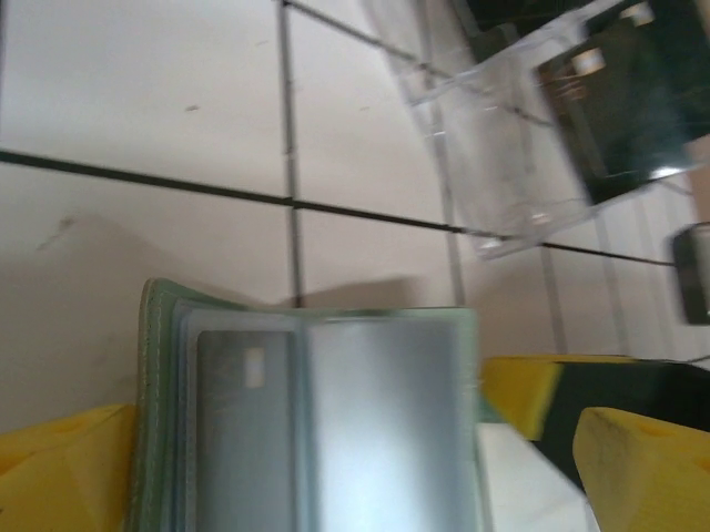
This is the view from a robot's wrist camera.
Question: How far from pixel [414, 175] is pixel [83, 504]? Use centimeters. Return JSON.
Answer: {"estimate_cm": 20.0}

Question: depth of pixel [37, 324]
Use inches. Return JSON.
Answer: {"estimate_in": 4.8}

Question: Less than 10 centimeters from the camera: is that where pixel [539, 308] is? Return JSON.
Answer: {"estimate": false}

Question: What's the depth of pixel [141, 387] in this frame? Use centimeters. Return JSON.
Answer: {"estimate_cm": 13.2}

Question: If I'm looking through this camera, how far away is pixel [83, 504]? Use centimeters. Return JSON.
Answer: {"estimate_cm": 7.5}

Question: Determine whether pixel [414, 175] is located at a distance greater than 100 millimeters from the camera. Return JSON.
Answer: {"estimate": true}

